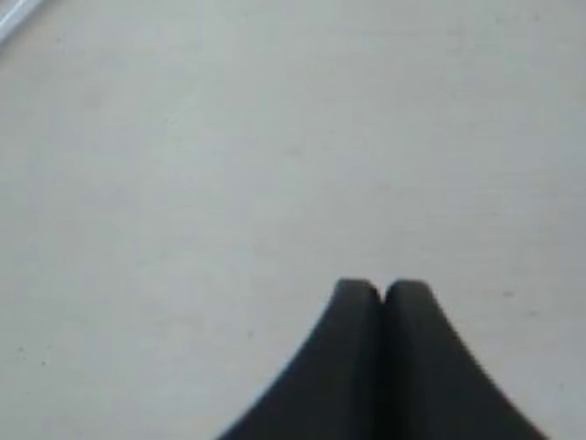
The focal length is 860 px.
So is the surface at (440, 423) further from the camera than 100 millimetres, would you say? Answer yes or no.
no
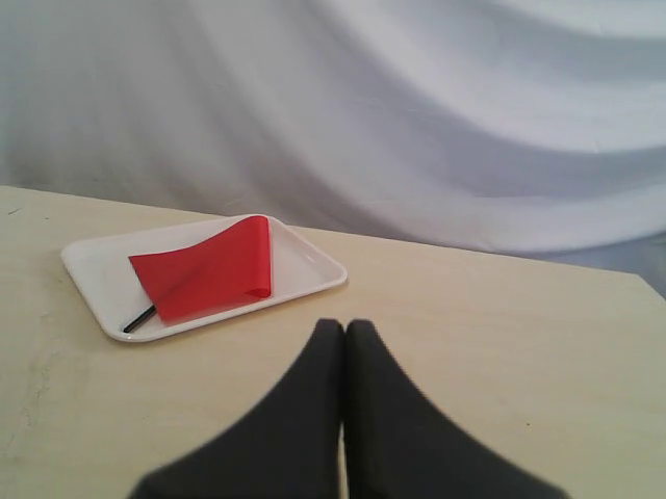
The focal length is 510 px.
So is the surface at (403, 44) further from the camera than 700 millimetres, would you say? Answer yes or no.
yes
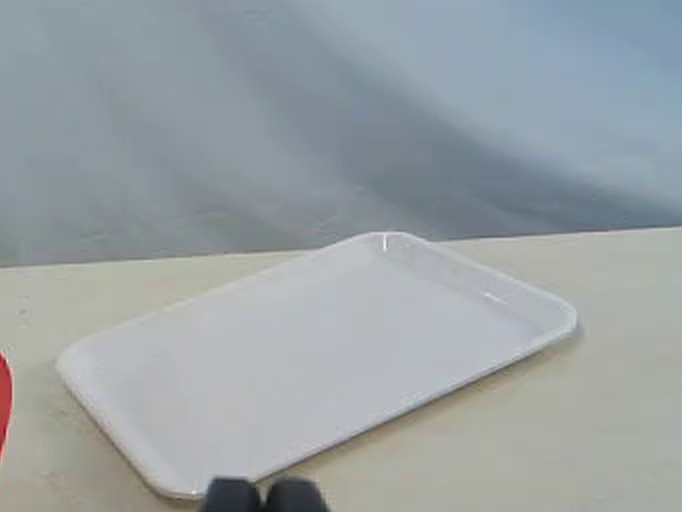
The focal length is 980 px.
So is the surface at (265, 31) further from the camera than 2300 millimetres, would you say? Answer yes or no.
no
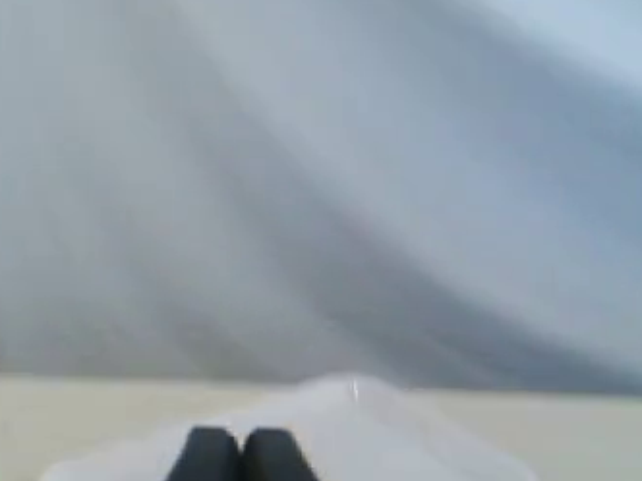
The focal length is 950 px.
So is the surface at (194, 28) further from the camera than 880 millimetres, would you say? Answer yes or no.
yes
